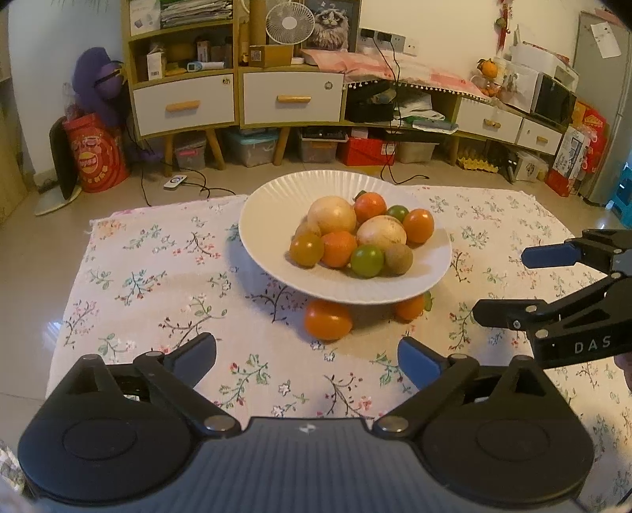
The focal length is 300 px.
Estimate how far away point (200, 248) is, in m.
0.291
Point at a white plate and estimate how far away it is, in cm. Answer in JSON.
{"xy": [277, 207], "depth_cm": 30.7}
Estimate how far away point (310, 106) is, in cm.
94.6
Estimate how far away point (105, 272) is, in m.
0.259
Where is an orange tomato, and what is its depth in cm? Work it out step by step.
Position in the image: (328, 321)
Edges: (304, 315), (351, 327)
Size in the image = √((351 − 304)² + (327 − 315)²) = 49 px
Real size ≈ 3.8 cm
Depth = focal length × real size / size in the image = 300 × 3.8 / 49 = 23.3 cm
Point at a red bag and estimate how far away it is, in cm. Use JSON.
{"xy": [99, 159], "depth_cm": 89.2}
